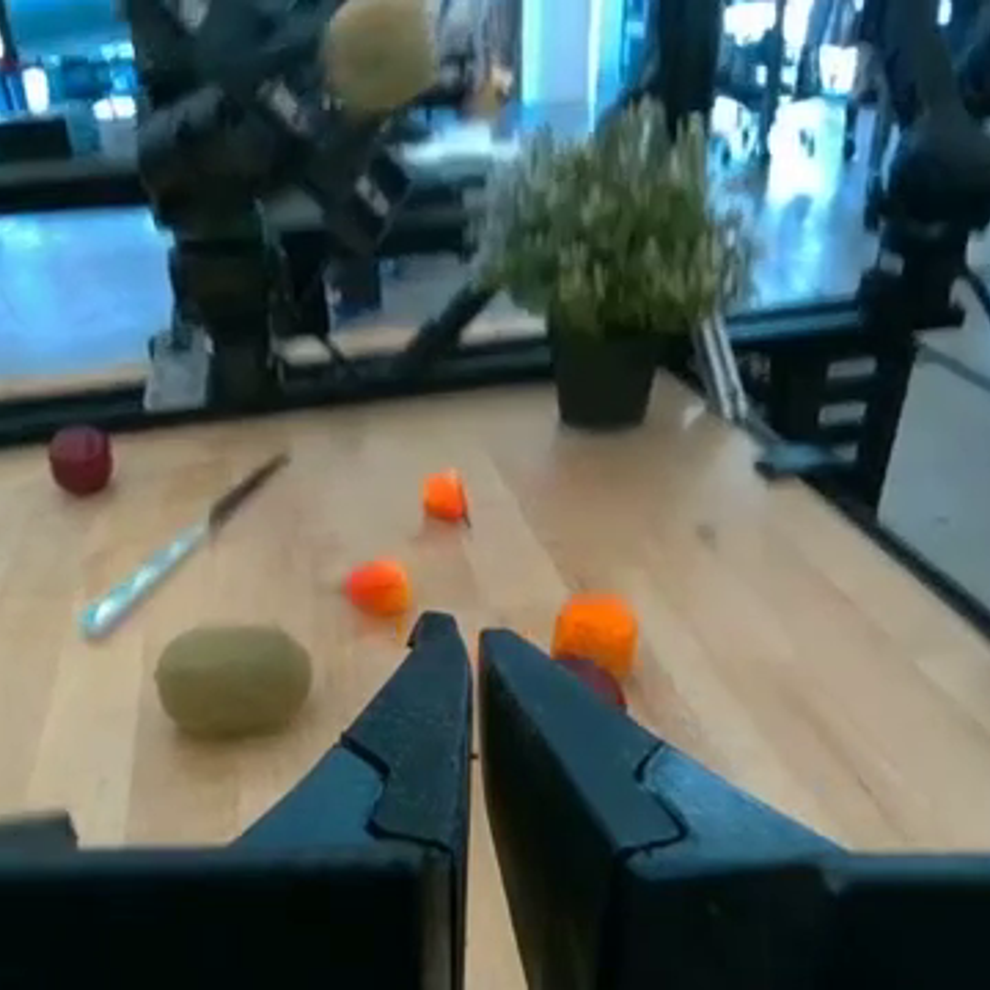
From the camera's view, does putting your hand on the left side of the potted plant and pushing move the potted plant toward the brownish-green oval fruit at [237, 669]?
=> No.
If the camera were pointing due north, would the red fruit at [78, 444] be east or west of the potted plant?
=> West.
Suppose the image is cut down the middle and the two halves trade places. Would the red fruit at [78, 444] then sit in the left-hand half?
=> No.
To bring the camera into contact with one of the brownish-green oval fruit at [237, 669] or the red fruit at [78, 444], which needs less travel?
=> The brownish-green oval fruit.
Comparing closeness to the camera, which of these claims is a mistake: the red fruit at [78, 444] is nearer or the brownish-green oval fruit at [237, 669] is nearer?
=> The red fruit is nearer.
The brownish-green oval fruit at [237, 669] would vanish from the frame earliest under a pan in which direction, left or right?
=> Right.
